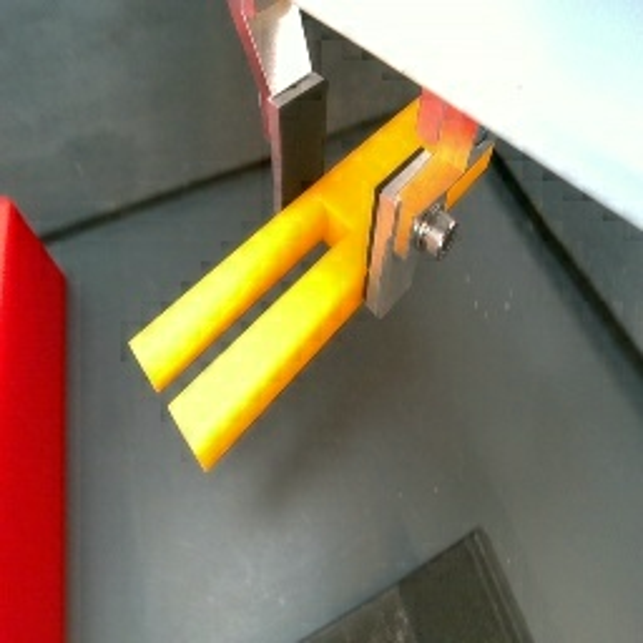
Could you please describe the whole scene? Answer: A yellow piece with two parallel prongs extends from the upper right towards the lower left, beside metal plates and a bolt. Behind it are plain grey surfaces, with a bright red object at the left edge and a dark, flat-looking object at the bottom. A pale, bright surface covers the upper right corner.
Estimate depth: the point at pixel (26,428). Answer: Somewhere near 0.167m.
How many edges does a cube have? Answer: A cube has twelve edges.
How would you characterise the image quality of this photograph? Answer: The image is somewhat soft and low in resolution, although the main shapes remain clear.
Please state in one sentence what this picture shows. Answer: The picture shows a yellow two-pronged part near a metal bracket and bolt, above a grey surface with a red object at the left edge.
